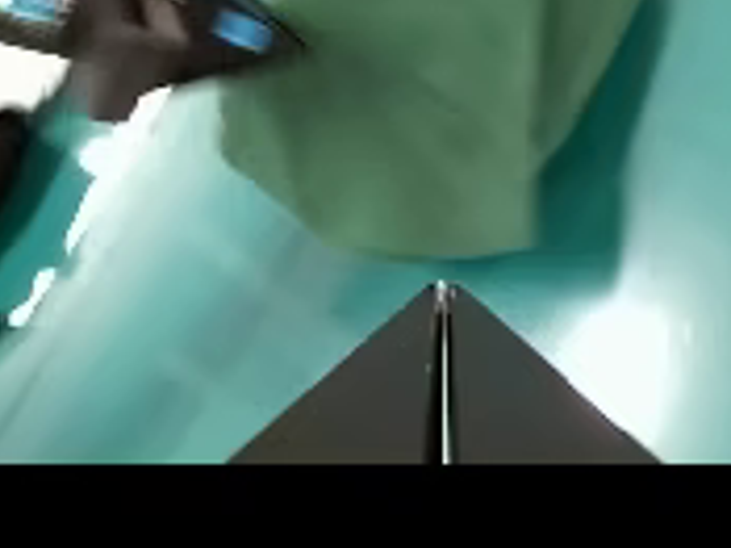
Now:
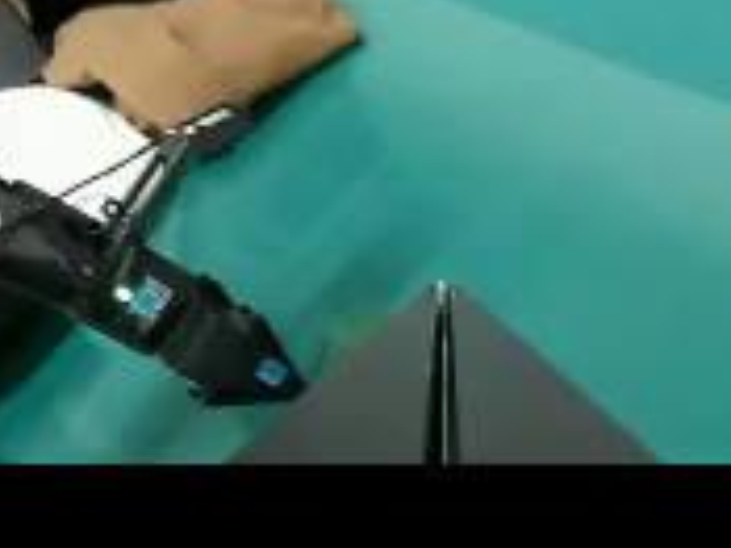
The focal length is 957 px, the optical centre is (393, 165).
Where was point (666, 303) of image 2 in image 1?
[697, 7]
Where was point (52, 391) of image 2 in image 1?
[46, 237]
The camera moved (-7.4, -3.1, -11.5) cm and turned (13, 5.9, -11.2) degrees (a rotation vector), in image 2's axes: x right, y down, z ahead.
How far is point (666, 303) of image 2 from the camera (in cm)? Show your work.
Same point in image 1: (697, 7)
Lens distortion: small
With the camera's turn undone = (697, 7) rotated by (-13, -5.9, 11.2) degrees = (594, 276)
Parallax in x = 594 - 666 = -72 px
Pixels from centre = 594 - 393 = 201 px
Depth = (focal length · move right - pixels from centre · move ahead) / parallax = (957 · (-7.4) - 201 · (-11.5)) / (-72) = (-7081.8 - (-2311.5)) / (-72) = -4770.3 / (-72) = 66.3 cm
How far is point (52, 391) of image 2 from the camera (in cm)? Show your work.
Same point in image 1: (46, 237)
Lens distortion: small
With the camera's turn undone = (46, 237) rotated by (-13, -5.9, 11.2) degrees = (-116, 384)
Parallax in x = -116 - 52 = -168 px
Pixels from centre = -116 - 393 = -509 px
Depth = (focal length · move right - pixels from centre · move ahead) / parallax = (957 · (-7.4) - (-509) · (-11.5)) / (-168) = (-7081.8 - 5853.5) / (-168) = -12935.3 / (-168) = 77.0 cm
